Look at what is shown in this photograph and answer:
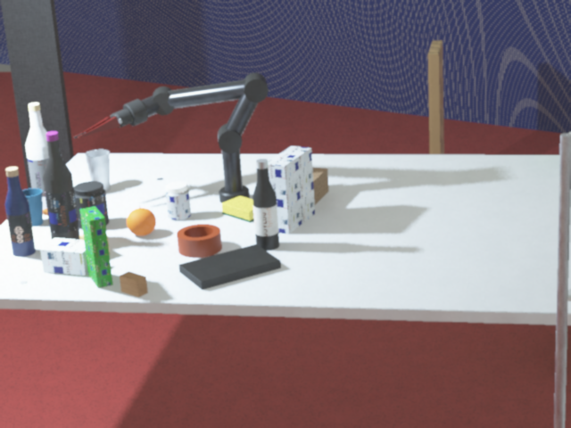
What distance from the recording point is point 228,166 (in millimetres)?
3391

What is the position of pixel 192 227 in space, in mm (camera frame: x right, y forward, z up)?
(-240, 3151, -36)

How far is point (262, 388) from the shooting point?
3.933m

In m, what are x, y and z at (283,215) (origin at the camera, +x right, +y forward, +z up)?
(-0.006, 3.181, -0.003)

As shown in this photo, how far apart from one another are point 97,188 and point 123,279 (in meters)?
0.456

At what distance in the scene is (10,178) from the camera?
10.168ft

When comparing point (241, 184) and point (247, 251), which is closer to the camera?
point (247, 251)

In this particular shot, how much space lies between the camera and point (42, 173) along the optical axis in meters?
3.437

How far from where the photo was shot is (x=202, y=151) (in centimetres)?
627.9

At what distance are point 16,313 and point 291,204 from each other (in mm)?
1768

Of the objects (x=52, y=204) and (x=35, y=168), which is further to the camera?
(x=35, y=168)

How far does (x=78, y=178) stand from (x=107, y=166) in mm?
191

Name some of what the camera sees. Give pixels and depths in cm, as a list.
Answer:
- sponge (239, 209): 330.2 cm
- bottle (60, 193): 315.1 cm

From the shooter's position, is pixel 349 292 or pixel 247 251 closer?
pixel 349 292

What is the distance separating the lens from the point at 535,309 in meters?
2.695

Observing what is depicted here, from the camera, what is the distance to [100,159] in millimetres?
3537

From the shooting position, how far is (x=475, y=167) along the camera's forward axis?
3598mm

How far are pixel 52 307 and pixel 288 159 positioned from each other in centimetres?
72.0
